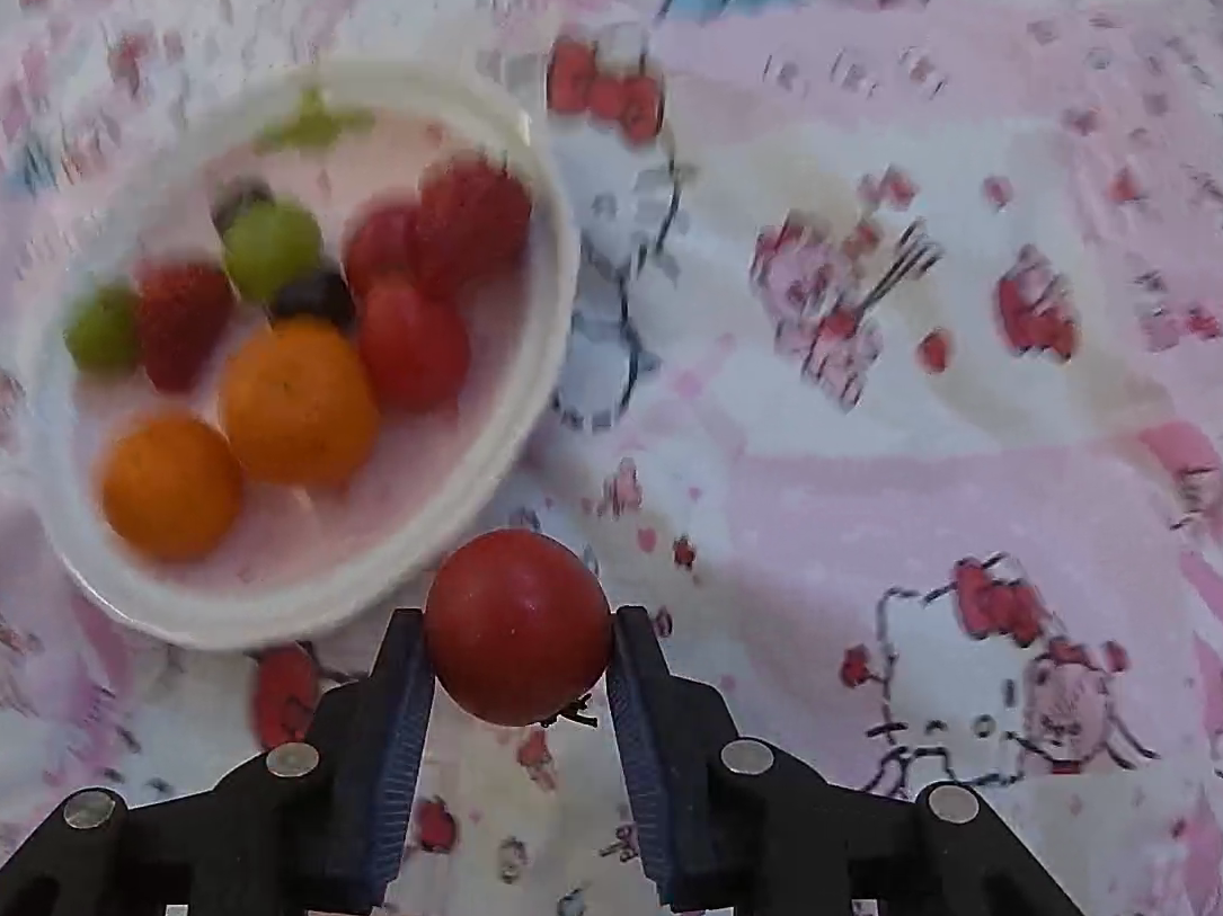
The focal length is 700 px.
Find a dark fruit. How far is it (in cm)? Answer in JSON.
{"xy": [312, 295], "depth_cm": 19.4}
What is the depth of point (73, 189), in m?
0.250
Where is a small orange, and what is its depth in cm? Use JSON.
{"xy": [300, 412], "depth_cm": 17.1}
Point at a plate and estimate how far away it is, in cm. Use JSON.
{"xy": [307, 560], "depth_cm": 18.3}
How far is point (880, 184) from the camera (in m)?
0.158
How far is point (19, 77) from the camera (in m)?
0.292
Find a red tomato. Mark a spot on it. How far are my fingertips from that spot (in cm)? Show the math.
Where the fingertips would meet: at (525, 644), depth ≈ 12.9 cm
Red tomato: at (513, 616), depth ≈ 10.7 cm
Ahead = object depth - fingertip depth = 10.7 - 12.9 = -2.2 cm
Right of the fingertips ≈ -0.2 cm
Down from the fingertips ≈ -1.1 cm
Straight-line distance = √(ahead² + right² + down²) = √((-2.2)² + (-0.2)² + (-1.1)²) = 2.5 cm
